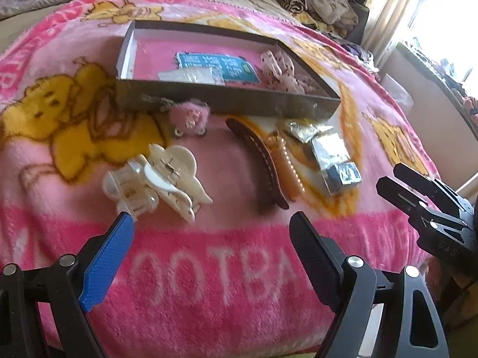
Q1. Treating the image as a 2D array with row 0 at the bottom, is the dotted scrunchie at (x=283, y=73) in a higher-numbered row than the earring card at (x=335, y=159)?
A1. yes

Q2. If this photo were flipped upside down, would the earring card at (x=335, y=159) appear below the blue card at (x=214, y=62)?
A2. no

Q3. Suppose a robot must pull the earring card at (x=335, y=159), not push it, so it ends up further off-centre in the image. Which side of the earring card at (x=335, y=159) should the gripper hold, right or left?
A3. right

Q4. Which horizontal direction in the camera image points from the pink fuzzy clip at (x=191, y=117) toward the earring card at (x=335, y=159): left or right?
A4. right

